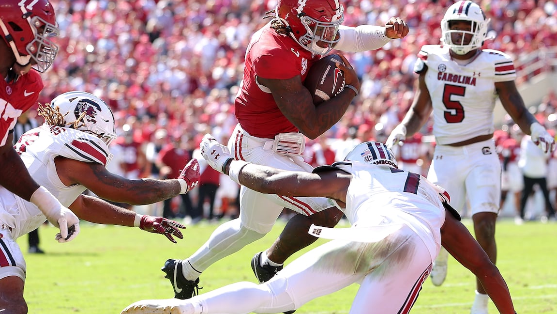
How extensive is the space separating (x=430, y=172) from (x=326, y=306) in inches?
55.0

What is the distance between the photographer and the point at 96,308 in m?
14.1

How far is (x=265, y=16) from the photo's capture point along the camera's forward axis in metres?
11.7

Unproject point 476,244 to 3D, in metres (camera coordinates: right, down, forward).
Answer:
(1.01, 0.45, 9.03)

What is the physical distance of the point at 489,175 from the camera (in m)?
13.4

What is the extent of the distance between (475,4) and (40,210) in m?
5.67

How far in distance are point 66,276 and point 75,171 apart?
8490 millimetres

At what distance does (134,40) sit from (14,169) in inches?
1486

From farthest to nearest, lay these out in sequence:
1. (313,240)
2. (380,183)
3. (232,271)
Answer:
(232,271) → (313,240) → (380,183)

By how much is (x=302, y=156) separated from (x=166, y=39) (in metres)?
35.6

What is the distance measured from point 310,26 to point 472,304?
14.0ft

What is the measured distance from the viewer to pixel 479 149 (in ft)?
45.0

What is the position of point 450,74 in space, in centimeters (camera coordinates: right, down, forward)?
(135, -65, 1387)

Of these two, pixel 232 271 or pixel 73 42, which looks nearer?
pixel 232 271

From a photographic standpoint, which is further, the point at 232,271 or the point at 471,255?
the point at 232,271

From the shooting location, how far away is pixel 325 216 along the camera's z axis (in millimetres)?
10903

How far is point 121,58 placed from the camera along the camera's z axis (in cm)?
4485

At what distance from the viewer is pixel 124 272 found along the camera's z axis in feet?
61.6

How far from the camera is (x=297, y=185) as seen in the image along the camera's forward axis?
8.84 meters

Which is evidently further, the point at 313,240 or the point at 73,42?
the point at 73,42

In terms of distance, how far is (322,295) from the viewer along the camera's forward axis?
8116 millimetres

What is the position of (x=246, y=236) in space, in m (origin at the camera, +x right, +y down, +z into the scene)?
(-0.21, 0.52, 11.66)

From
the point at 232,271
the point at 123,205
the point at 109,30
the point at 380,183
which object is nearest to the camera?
the point at 380,183
